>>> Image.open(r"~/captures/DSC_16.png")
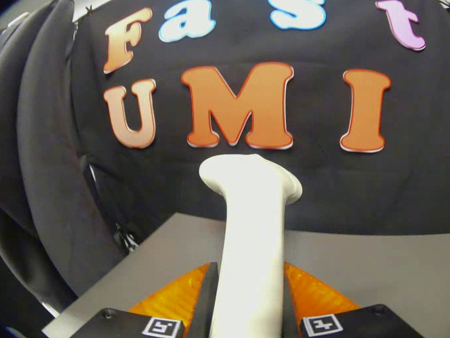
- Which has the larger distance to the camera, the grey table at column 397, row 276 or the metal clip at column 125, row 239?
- the metal clip
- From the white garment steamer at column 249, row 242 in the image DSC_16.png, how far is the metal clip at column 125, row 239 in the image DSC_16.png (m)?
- 1.389 m
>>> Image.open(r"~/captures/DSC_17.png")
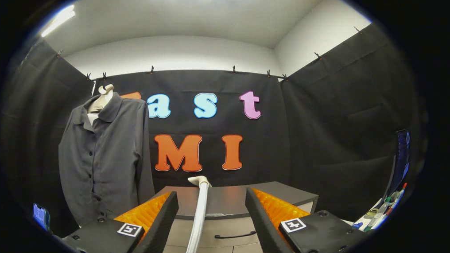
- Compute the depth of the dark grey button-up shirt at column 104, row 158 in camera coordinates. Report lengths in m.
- 0.373 m
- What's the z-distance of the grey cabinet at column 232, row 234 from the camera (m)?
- 0.295 m
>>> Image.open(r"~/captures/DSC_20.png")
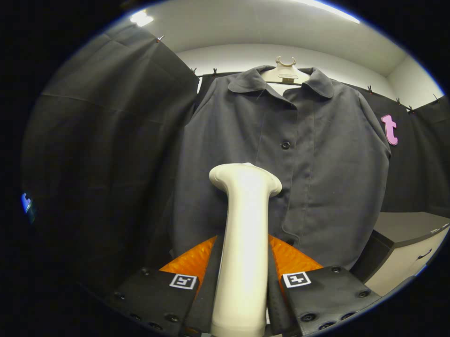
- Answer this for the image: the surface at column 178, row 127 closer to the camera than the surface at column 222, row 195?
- no
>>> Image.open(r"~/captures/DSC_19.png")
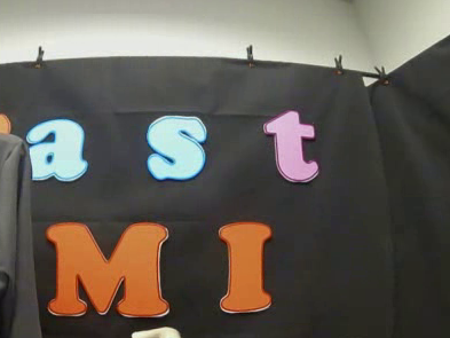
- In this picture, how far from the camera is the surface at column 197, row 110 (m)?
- 1.384 m
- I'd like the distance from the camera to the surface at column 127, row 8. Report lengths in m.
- 2.280 m
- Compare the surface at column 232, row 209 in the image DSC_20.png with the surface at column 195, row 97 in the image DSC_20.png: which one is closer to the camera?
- the surface at column 232, row 209 in the image DSC_20.png
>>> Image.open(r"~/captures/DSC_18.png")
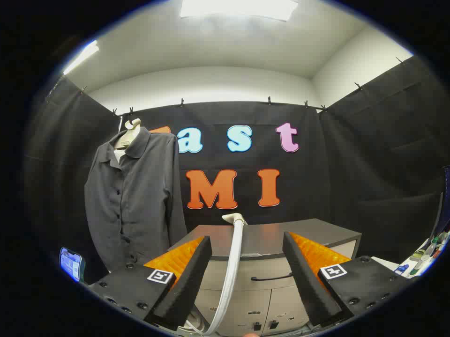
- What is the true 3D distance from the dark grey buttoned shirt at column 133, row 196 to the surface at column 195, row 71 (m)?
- 2.707 m
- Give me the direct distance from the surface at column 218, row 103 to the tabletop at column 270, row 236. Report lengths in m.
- 1.362 m
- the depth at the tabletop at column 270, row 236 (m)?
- 0.450 m
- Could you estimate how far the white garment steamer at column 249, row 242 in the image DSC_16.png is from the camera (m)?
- 0.110 m
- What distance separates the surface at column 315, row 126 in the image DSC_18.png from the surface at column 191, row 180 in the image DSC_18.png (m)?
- 1.290 m
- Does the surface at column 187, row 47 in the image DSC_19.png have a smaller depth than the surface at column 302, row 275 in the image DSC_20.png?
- no
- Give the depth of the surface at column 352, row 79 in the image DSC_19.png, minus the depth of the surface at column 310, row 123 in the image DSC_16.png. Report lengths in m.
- 0.908 m
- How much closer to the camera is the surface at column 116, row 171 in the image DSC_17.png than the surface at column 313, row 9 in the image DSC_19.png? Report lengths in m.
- 2.298 m
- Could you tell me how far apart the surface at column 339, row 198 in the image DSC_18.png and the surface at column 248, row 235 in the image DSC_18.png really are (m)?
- 1.025 m
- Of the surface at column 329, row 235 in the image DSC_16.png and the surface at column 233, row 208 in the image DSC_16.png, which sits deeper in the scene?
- the surface at column 329, row 235 in the image DSC_16.png
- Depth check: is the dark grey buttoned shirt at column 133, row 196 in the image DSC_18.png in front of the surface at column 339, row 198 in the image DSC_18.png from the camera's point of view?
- yes
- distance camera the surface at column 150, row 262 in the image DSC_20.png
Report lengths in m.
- 0.771 m
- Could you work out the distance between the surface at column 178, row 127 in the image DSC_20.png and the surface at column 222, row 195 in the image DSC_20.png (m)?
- 1.003 m
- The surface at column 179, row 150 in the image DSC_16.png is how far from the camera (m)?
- 0.892 m
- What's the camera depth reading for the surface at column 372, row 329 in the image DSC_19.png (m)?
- 1.172 m
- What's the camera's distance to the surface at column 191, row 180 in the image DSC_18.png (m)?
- 1.198 m
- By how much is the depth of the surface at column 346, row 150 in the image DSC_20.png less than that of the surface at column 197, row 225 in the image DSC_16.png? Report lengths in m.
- 0.088 m
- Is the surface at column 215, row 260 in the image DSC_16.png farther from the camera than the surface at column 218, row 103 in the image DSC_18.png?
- no
